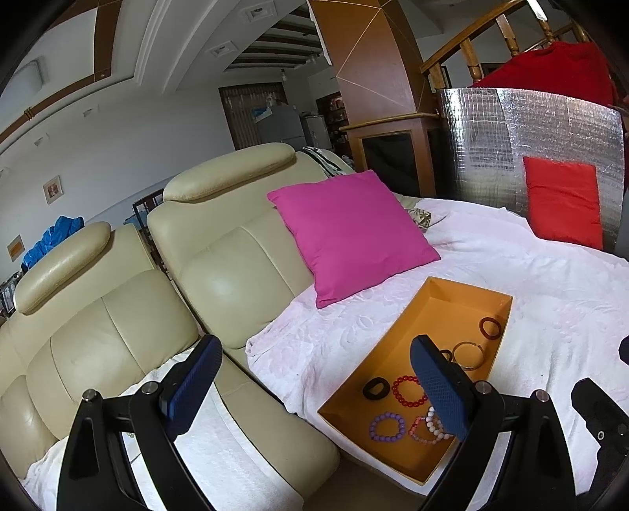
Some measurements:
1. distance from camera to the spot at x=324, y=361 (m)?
0.468 m.
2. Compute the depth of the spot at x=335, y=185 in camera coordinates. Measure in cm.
68.3 cm.
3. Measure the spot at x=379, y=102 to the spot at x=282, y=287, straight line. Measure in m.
0.928 m.
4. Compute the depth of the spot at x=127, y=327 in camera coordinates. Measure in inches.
20.5 in.
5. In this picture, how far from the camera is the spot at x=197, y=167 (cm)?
69.2 cm.
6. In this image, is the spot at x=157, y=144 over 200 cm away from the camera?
Yes.
